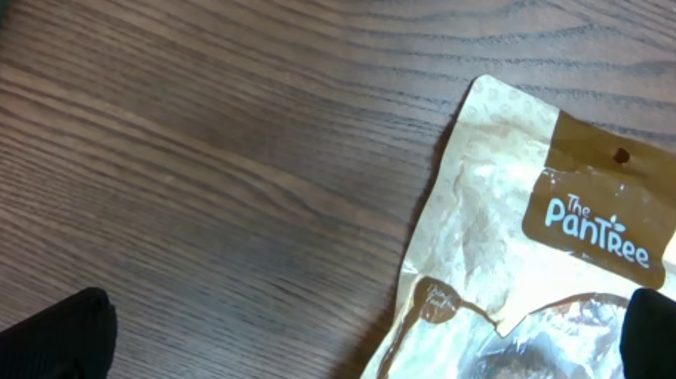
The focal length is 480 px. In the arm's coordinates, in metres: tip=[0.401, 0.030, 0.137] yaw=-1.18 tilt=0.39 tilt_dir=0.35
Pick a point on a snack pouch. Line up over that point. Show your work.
Snack pouch: pixel (572, 218)
Going straight down, the gripper lands at: (354, 196)
Error right in the image ≈ 0.098 m
Error up in the image ≈ -0.006 m
Image right, in the arm's axes = (cos(yaw), sin(yaw)) = (cos(-1.18), sin(-1.18)) = (0.381, -0.925)
Image up, in the arm's axes = (-sin(yaw), cos(yaw)) = (0.925, 0.381)
Move = error right × image right + error up × image up = 0.098 × (0.381, -0.925) + (-0.006) × (0.925, 0.381) = (0.032, -0.093) m
New position = tip + move = (0.401, 0.030) + (0.032, -0.093) = (0.433, -0.063) m
Length of the move = √(0.032² + (-0.093)²) = 0.098 m
Lined up before moving (within 0.02 m)? 0.098 ≥ 0.02, so no
